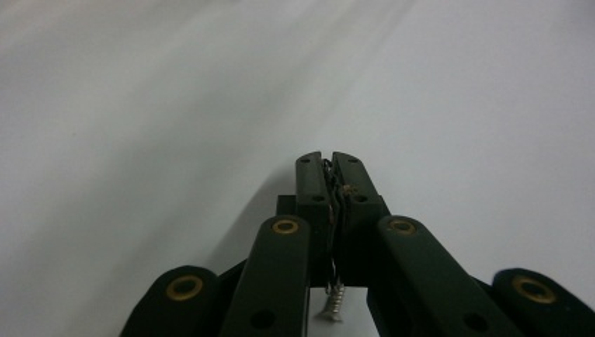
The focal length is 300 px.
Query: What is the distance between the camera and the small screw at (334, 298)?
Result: Maybe 9.7 cm.
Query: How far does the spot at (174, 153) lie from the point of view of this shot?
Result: 10.7 cm from the camera.
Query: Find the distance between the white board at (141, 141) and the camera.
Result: 10.7 cm.
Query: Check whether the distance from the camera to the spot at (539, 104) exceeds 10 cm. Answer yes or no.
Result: Yes
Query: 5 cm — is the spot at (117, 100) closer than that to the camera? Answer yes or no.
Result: No
